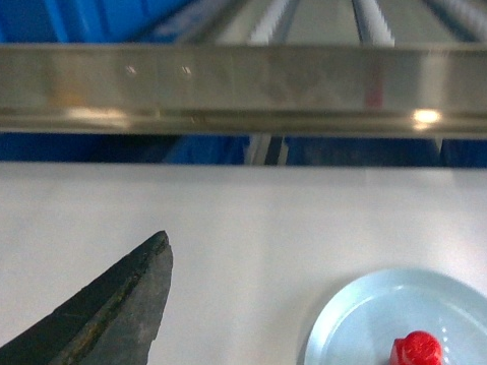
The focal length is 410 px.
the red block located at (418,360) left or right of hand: right
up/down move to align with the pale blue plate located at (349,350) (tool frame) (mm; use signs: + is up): -236
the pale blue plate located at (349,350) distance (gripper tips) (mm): 274
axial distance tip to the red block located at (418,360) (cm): 10
